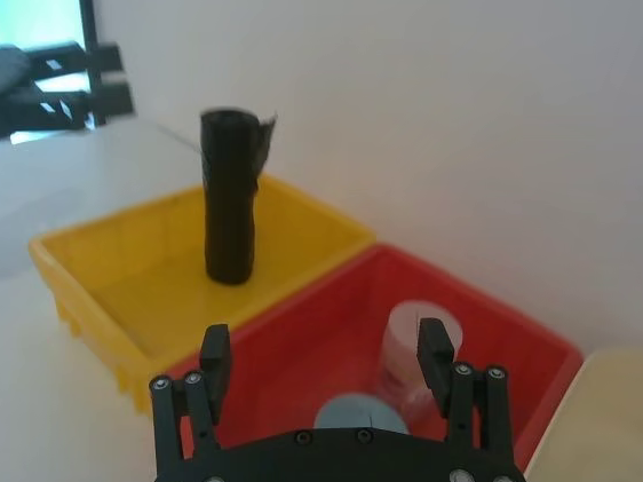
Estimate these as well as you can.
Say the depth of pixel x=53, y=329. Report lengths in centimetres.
37.3 cm
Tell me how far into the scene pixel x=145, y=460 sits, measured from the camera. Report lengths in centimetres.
29.9 cm
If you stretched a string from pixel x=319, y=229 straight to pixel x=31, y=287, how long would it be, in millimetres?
279 mm
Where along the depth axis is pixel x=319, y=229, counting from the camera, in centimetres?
46.3 cm
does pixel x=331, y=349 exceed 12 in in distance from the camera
yes
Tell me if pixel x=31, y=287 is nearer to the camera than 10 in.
no
